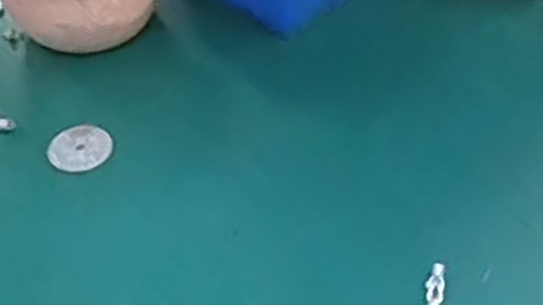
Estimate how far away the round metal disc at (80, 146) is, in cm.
54.1
